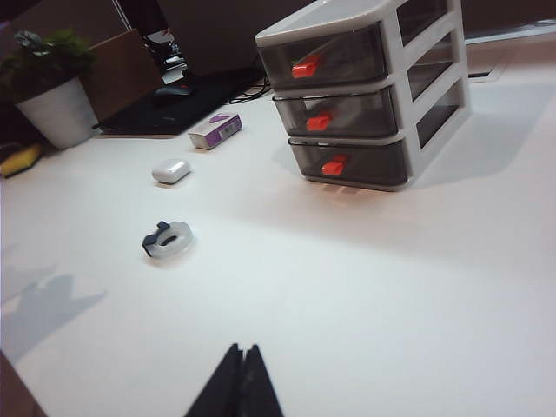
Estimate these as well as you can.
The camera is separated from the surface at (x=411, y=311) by 25.8 centimeters.
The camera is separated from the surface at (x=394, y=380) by 22.5 centimeters.
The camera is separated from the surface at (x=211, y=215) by 45.9 centimeters.
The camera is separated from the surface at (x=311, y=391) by 23.6 centimeters.
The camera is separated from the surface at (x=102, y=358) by 32.4 centimeters.
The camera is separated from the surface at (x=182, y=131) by 76.8 centimeters.
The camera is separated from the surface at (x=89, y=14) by 118.8 centimeters.
